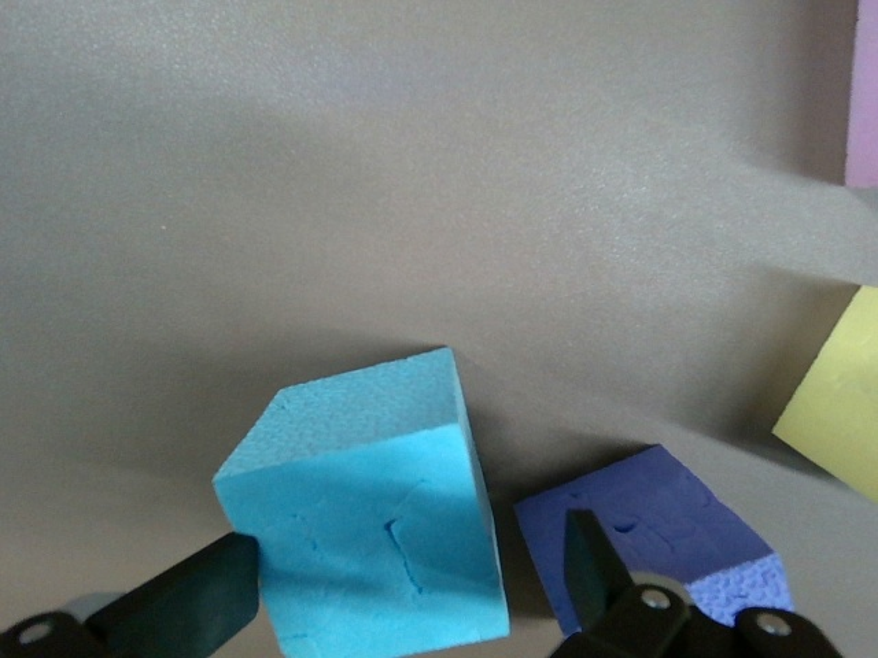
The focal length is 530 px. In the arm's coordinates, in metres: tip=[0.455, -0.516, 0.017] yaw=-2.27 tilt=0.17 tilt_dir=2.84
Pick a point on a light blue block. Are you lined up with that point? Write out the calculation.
Light blue block: pixel (371, 527)
Spot straight below the gripper: (409, 535)
Offset right in the image ≈ -0.008 m
Offset up in the image ≈ 0.027 m
Image right, in the arm's axes = (cos(yaw), sin(yaw)) = (cos(-2.27), sin(-2.27)) = (-0.644, -0.765)
Image up, in the arm's axes = (-sin(yaw), cos(yaw)) = (0.765, -0.644)
Move = offset right * image right + offset up * image up = -0.008 * (-0.644, -0.765) + 0.027 * (0.765, -0.644) = (0.026, -0.011) m
Goal = tip + move = (0.455, -0.516) + (0.026, -0.011) = (0.481, -0.527) m
Distance to move = sqrt(0.026^2 + (-0.011)^2) = 0.028 m
Lined up (within 0.02 m)? 0.028 >= 0.02, so no
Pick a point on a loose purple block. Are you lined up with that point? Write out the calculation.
Loose purple block: pixel (659, 536)
Spot straight below the gripper: (409, 535)
Offset right in the image ≈ 0.071 m
Offset up in the image ≈ 0.007 m
Image right, in the arm's axes = (cos(yaw), sin(yaw)) = (cos(-2.27), sin(-2.27)) = (-0.644, -0.765)
Image up, in the arm's axes = (-sin(yaw), cos(yaw)) = (0.765, -0.644)
Move = offset right * image right + offset up * image up = 0.071 * (-0.644, -0.765) + 0.007 * (0.765, -0.644) = (-0.040, -0.059) m
Goal = tip + move = (0.455, -0.516) + (-0.040, -0.059) = (0.415, -0.575) m
Distance to move = sqrt((-0.040)^2 + (-0.059)^2) = 0.071 m
Lined up (within 0.02 m)? 0.071 >= 0.02, so no
